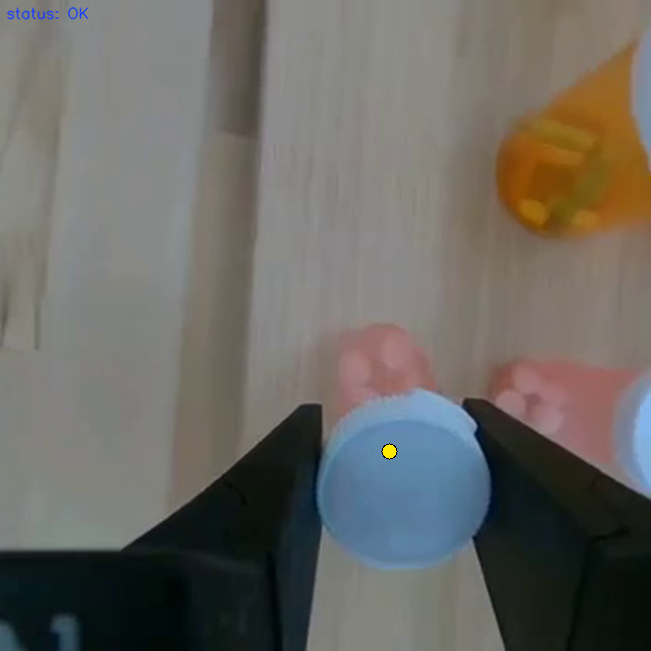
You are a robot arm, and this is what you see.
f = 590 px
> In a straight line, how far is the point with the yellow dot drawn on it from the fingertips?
Approximately 0.026 m.
